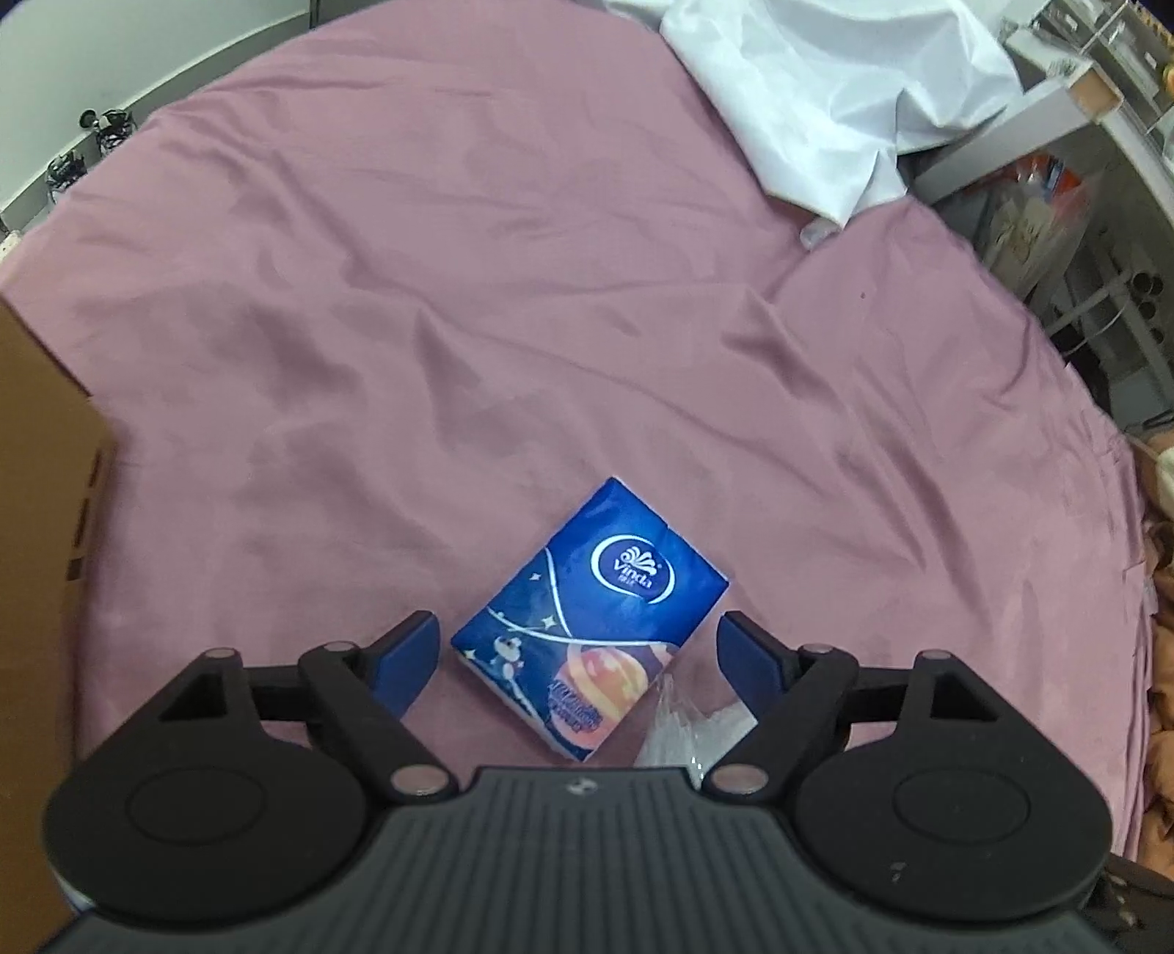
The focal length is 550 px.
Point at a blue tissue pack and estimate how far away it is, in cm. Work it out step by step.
Location: (585, 627)
Opposite edges: (511, 706), (674, 532)
Apparent span = sqrt((674 - 511)**2 + (706 - 532)**2) = 238 px
True span ~ 7.1 cm
Distance from the camera = focal length * true span / apparent span = 550 * 7.1 / 238 = 16.4 cm
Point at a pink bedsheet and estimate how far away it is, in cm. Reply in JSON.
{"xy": [450, 266], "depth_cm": 20.5}
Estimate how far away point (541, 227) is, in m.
0.226
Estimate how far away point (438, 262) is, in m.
0.204
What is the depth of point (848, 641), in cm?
18.7
